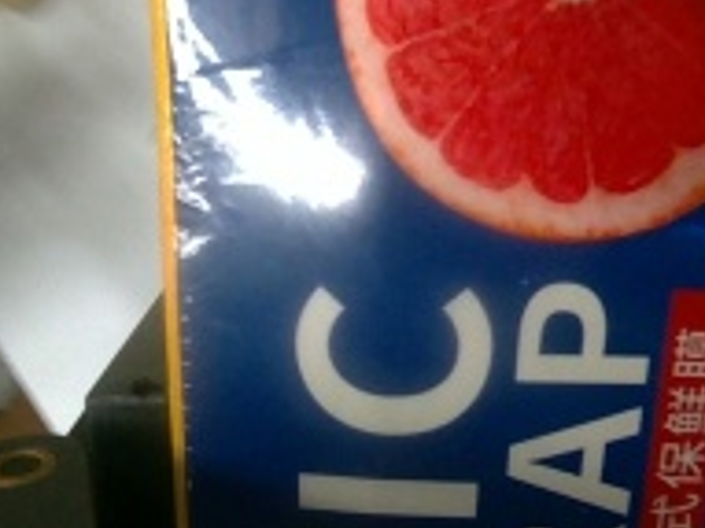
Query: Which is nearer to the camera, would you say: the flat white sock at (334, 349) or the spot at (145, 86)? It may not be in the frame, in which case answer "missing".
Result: missing
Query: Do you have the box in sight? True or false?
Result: True
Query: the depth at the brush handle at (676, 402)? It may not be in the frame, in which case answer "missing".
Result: missing
